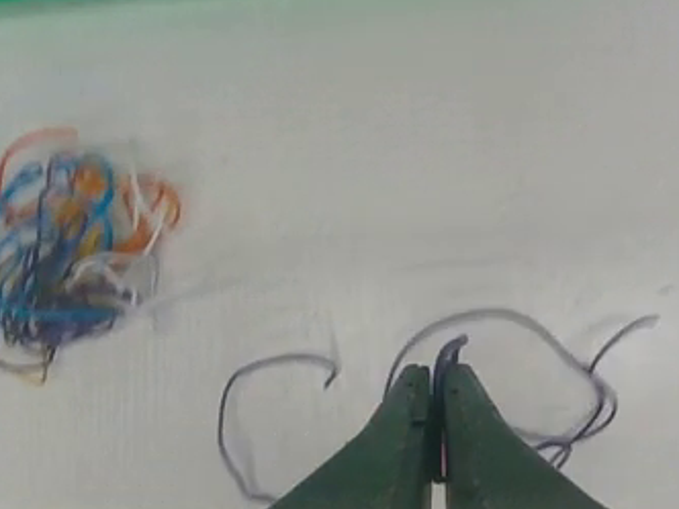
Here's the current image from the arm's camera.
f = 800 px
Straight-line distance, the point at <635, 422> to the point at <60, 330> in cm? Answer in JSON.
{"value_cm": 26.7}
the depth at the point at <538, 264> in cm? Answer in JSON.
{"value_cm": 36.3}
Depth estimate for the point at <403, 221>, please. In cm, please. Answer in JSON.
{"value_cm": 37.3}
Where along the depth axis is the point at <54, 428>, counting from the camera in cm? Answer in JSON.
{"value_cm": 38.8}
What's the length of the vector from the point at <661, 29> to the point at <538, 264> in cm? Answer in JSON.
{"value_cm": 12.6}
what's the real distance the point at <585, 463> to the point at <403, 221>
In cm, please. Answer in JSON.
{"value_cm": 14.0}
